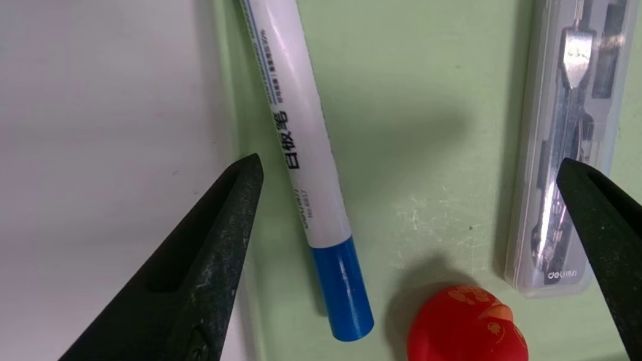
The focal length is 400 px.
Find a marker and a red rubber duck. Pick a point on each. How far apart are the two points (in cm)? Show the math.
Marker: pixel (279, 40), depth ≈ 12.0 cm
Red rubber duck: pixel (467, 350), depth ≈ 13.7 cm
Gap in the image plane ≈ 11.9 cm
Depth gap = 13.7 - 12.0 = 1.7 cm
Total distance = √(gap in the image plane² + depth gap²) = √(11.9² + 1.7²) = 12.0 cm
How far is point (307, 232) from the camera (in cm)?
13.8
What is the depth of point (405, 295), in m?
0.166
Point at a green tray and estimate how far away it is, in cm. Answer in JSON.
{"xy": [418, 28], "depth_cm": 14.3}
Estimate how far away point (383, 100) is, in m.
0.146
